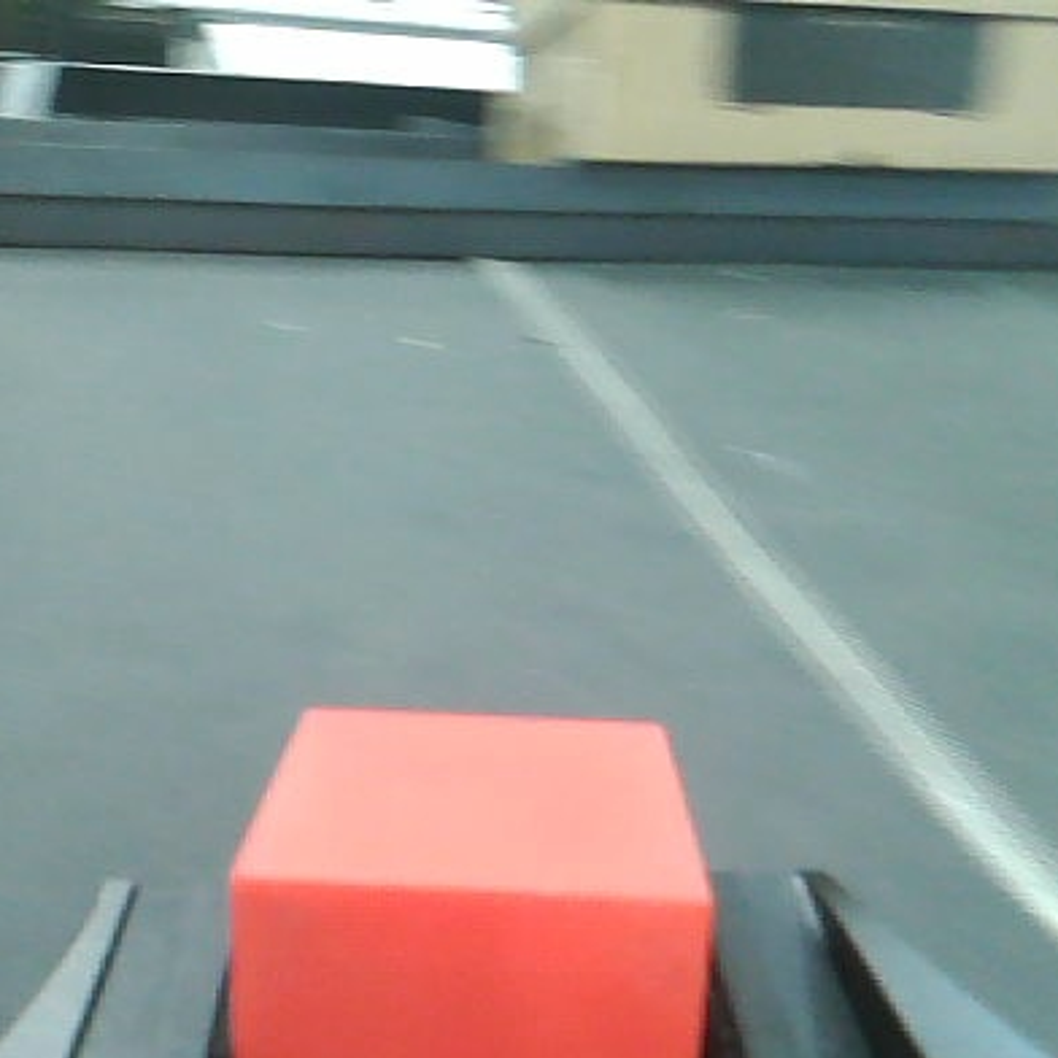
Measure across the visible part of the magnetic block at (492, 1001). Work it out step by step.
Real span ~ 3.5 cm
Endpoints: (230, 1001), (708, 1001)
Apparent span = 708 - 230 = 478 px
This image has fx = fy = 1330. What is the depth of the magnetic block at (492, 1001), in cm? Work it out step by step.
Distance from the camera = focal length * real span / apparent span = 1330 * 3.5 / 478 = 9.7 cm
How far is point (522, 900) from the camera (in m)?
0.096
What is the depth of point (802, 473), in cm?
78.9
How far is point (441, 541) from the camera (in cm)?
67.9
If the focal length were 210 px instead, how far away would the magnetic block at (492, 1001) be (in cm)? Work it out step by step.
Distance from the camera = focal length * real span / apparent span = 210 * 3.5 / 478 = 1.5 cm
